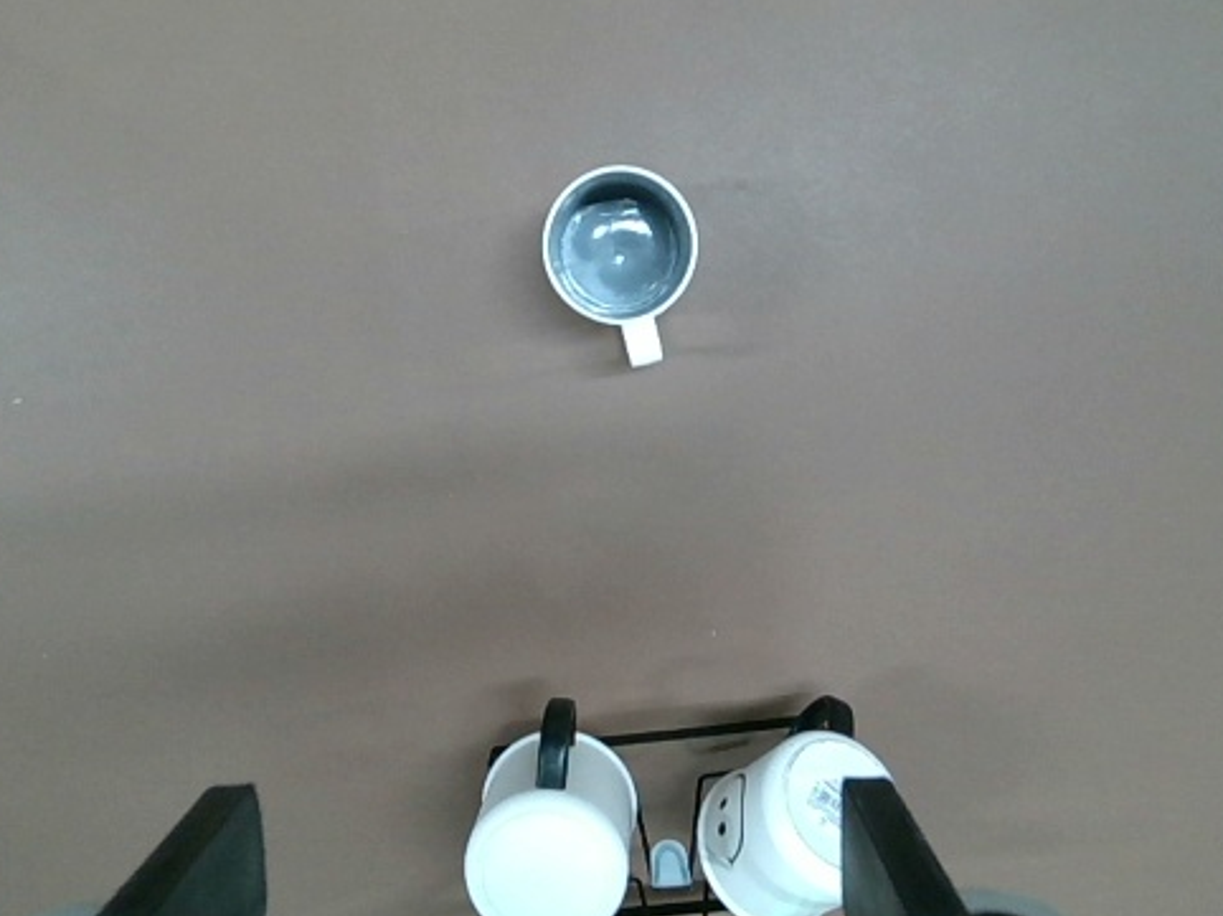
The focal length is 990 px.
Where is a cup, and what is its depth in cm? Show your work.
Pixel: (620, 232)
Edges: (592, 319), (647, 171)
Size in pixels = √((647 - 592)² + (319 - 171)²) = 158 px
Actual size ≈ 9.1 cm
Depth = focal length × actual size / size in pixels = 990 × 9.1 / 158 = 57.0 cm
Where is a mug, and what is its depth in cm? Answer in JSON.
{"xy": [772, 818], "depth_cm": 50.9}
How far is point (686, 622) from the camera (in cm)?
64.4
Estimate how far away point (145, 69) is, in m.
0.594
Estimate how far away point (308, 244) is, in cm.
61.0
